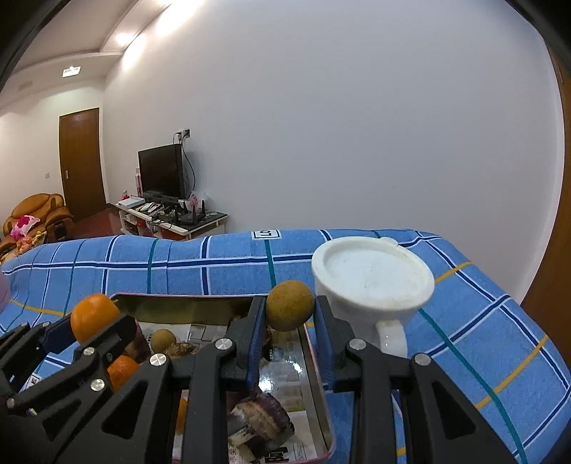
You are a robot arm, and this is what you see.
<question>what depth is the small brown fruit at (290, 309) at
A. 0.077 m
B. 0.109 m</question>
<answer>B</answer>
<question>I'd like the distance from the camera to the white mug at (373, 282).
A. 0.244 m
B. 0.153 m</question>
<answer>B</answer>
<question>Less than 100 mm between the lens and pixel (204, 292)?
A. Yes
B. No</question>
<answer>B</answer>
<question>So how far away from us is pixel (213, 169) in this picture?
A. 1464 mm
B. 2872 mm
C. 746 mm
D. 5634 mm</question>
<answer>A</answer>
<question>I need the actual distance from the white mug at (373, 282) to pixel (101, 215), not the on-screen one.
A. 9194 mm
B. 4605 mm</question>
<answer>B</answer>
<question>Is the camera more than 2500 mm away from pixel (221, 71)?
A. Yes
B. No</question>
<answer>B</answer>
